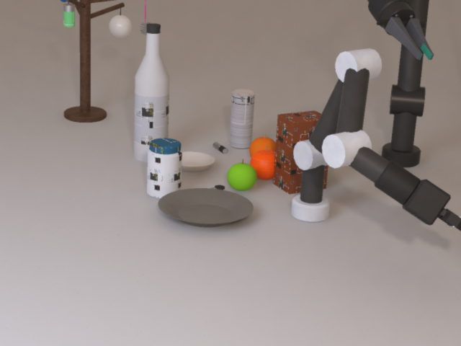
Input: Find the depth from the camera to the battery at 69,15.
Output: 2.22 m
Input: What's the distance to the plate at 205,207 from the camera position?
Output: 1.90 m
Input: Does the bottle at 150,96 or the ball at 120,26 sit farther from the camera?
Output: the ball
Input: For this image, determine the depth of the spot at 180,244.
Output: 1.73 m
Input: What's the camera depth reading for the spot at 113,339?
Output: 1.40 m
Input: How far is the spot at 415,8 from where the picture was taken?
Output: 2.13 m
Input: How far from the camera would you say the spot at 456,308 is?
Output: 1.55 m
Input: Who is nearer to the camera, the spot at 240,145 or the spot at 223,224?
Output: the spot at 223,224
